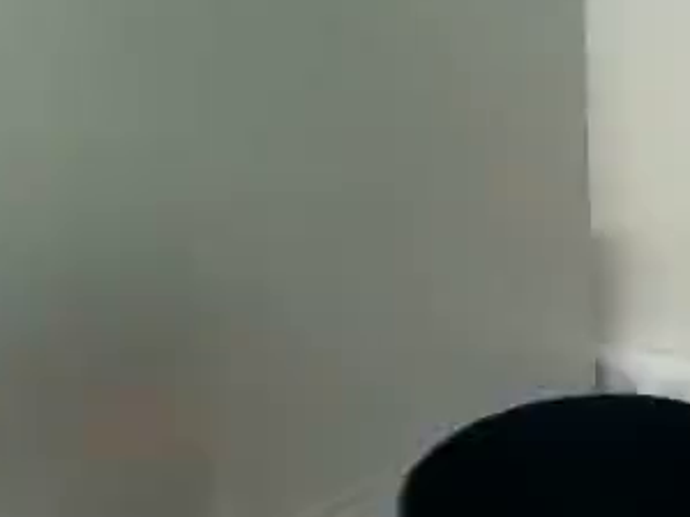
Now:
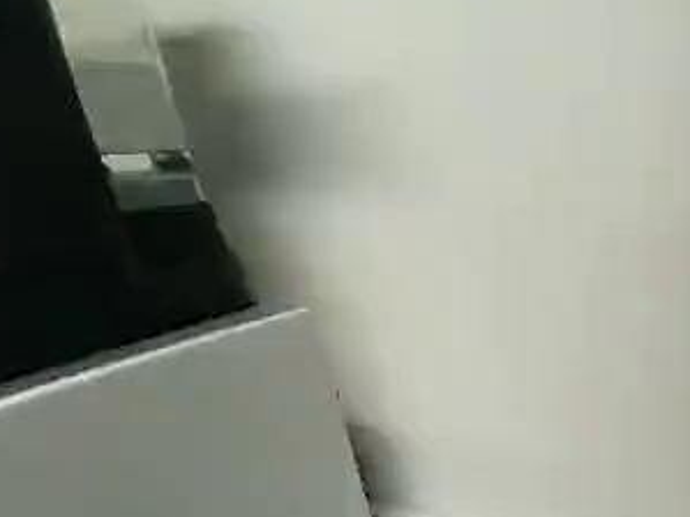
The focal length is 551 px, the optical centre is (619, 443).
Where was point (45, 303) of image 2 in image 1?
out of view
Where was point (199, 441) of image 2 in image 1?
[455, 94]
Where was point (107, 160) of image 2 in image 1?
out of view
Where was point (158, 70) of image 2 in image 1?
out of view
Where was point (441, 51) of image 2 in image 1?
out of view
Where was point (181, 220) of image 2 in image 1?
out of view
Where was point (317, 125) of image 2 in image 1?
out of view
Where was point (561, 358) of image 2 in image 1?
out of view
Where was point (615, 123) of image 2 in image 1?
out of view
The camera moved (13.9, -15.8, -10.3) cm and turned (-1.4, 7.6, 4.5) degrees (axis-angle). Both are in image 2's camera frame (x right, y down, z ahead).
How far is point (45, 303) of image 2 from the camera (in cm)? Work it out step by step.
Match in image 1: out of view, so can't triangulate
Estimated depth ≈ 28.2 cm
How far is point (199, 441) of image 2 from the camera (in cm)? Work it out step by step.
Match in image 1: (455, 94)
Lens distortion: small
Without the rotation = (455, 94) rotated by (1.4, -7.6, -4.5) degrees = (338, 73)
Shift in y = 73 - 441 = -368 px
Pixels from centre = 73 - 443 = -370 px
Depth = (focal length · move down - pixels from centre · move ahead) / shift = (551 · (-15.8) - (-370) · (-10.3)) / (-368) = (-8705.8 - 3811) / (-368) = -12516.8 / (-368) = 34.0 cm
